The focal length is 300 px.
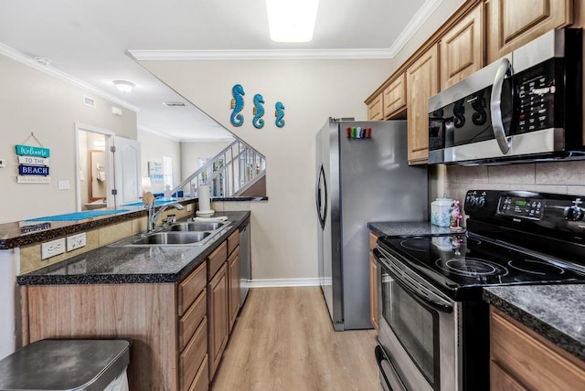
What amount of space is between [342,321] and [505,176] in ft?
5.20

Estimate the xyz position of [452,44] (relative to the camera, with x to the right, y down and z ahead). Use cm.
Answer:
(88, -83, 163)

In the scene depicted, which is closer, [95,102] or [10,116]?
[10,116]

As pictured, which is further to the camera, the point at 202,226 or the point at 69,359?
the point at 202,226

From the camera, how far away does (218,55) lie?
329 cm

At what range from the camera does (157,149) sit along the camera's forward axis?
27.3 ft

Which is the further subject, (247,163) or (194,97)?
(247,163)

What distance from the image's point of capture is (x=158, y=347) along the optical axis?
1211mm

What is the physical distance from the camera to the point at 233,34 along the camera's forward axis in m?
2.92

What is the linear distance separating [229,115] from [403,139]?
6.39ft

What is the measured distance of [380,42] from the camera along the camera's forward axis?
314 centimetres

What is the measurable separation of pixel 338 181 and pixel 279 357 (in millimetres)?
1378

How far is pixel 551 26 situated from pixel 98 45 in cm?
377

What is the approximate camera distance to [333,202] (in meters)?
2.40

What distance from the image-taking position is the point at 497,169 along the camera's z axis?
171cm

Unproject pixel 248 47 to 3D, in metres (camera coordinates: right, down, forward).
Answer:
(-0.48, -1.60, 3.21)

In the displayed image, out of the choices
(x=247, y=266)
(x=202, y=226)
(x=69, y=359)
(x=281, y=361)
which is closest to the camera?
(x=69, y=359)

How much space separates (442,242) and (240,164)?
393cm

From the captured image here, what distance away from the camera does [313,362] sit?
80.7 inches

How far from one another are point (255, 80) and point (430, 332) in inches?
119

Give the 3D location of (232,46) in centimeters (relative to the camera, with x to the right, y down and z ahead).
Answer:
(-64, -160, 317)

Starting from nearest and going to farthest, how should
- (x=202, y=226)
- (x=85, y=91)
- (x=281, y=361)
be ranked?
(x=281, y=361) → (x=202, y=226) → (x=85, y=91)

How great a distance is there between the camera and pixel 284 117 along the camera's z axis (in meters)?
3.38
